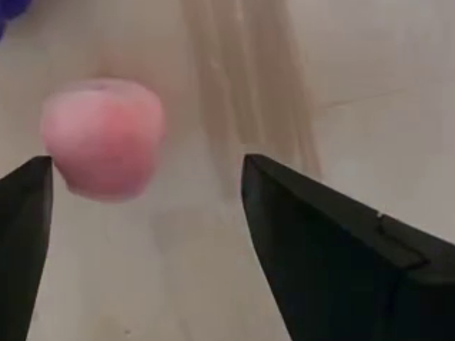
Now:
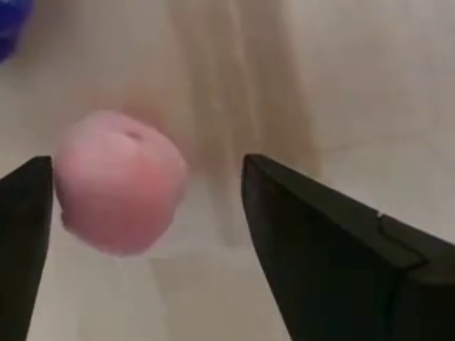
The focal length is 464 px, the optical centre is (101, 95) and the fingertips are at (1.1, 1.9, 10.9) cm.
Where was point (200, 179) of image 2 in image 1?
[198, 135]
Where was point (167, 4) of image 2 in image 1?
out of view
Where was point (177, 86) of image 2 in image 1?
[179, 46]
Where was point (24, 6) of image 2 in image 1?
out of view
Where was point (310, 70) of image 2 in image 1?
[304, 33]
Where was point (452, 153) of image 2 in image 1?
[433, 110]
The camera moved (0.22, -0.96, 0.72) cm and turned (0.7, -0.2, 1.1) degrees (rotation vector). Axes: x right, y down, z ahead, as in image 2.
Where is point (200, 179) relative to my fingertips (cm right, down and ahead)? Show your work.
Same point in image 1: (198, 135)
Lens distortion: small
Corrected for the turn = (198, 135) rotated by (-0.7, 0.2, -1.1) degrees = (201, 139)
Disparity in y = 139 - 179 = -40 px
Pixels from centre = 139 - 95 = 44 px
Depth = (focal length × move down - pixels from centre × move ahead) / disparity = (464 × (-0.96) - 44 × 0.72) / (-40) = (-445.44 - 31.68) / (-40) = -477.12 / (-40) = 11.9 cm
Right of the camera = (x - centre x) × depth / focal length = (200 - 101) × 11.9 / 464 = 2.5 cm
Down from the camera = (y - centre y) × depth / focal length = (179 - 95) × 11.9 / 464 = 2.2 cm
Offset = (right, down, depth) - fingertips = (2.5, 2.2, 11.9) - (1.1, 1.9, 10.9) = (1.4, 0.3, 1.0) cm
Between the fingers? maybe
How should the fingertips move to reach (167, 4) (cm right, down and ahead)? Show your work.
Same point in image 1: out of view, so can't triangulate
Depth ≈ 10.9 cm
Right of the camera = (x - centre x) × depth / focal length = (167 - 101) × 10.9 / 464 = 1.6 cm
Down from the camera = (y - centre y) × depth / focal length = (4 - 95) × 10.9 / 464 = -2.1 cm
Offset = (right, down, depth) - fingertips = (1.6, -2.1, 10.9) - (1.1, 1.9, 10.9) = (0.5, -4.0, 0.0) cm
Between the fingers? no
